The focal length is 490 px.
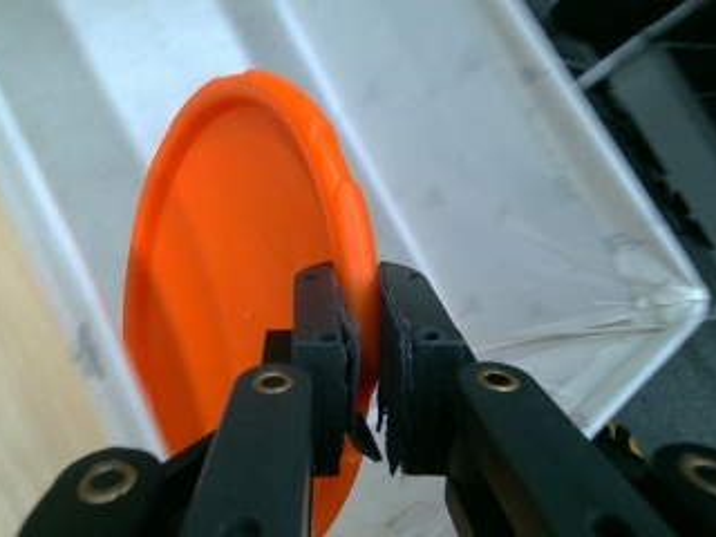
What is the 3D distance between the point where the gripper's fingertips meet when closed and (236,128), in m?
0.10

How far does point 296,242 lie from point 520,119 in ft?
0.69

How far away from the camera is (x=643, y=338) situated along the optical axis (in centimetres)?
27.1

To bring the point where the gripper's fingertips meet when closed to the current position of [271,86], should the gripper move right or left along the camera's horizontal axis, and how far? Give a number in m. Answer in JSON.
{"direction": "left", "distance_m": 0.026}

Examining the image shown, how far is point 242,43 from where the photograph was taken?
1.332ft

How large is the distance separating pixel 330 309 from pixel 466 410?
0.101 ft

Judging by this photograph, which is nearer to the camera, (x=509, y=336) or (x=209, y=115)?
(x=209, y=115)

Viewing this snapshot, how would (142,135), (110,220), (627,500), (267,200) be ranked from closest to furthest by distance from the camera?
1. (627,500)
2. (267,200)
3. (110,220)
4. (142,135)

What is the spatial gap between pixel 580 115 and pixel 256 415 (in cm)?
28.2

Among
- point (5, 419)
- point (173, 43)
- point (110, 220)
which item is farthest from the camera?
point (173, 43)

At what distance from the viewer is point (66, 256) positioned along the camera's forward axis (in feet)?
0.43

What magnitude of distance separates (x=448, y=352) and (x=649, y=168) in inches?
76.93

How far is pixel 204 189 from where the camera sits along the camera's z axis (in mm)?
200

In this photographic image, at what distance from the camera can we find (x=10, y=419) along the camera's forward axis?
26.7cm

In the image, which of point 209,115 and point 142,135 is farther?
point 142,135

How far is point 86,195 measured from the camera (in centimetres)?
31.9

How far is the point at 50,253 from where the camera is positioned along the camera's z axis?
0.14m

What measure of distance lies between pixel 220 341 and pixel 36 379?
16.2 centimetres

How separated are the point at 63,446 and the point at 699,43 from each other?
1695mm

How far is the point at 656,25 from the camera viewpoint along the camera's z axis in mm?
1355

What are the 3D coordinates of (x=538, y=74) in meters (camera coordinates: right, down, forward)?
(0.105, -0.114, 0.295)

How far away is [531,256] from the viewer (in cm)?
34.6

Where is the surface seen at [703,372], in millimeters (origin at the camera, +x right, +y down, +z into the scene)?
(1166, 353, 1746)

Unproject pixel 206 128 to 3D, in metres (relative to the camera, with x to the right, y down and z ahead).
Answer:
(-0.061, -0.057, 0.193)

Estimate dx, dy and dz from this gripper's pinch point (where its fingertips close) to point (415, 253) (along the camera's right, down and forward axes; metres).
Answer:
(0.049, -0.019, 0.317)

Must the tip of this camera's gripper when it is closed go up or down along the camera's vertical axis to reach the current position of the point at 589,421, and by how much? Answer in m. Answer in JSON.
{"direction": "down", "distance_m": 0.058}

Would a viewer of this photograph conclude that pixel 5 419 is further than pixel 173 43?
No
